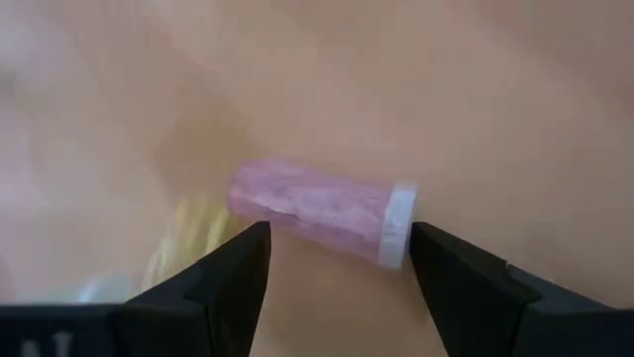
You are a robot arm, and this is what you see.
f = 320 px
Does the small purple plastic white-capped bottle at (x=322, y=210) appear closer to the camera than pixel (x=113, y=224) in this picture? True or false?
true
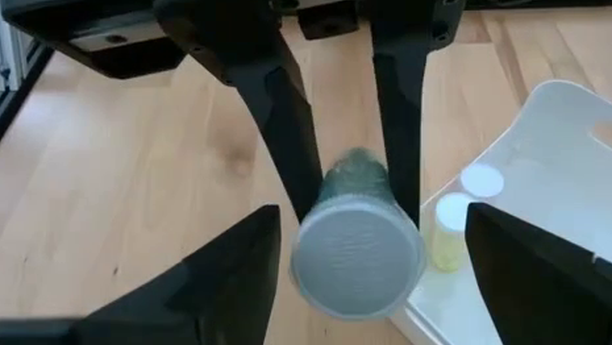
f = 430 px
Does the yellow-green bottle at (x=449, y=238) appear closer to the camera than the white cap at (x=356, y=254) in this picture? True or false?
false
